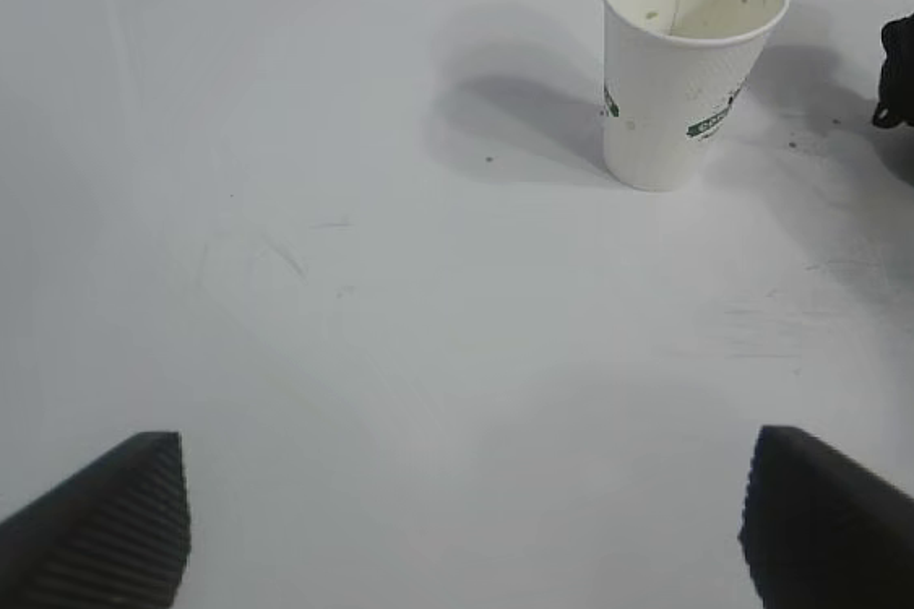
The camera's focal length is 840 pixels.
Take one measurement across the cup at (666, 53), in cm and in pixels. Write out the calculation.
Actual span ≈ 8.0 cm
Opposite edges: (605, 19), (738, 93)
Apparent span = √((738 - 605)² + (93 - 19)²) = 152 px
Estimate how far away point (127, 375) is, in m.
0.424
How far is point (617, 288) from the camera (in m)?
0.456
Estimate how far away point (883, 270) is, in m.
0.462
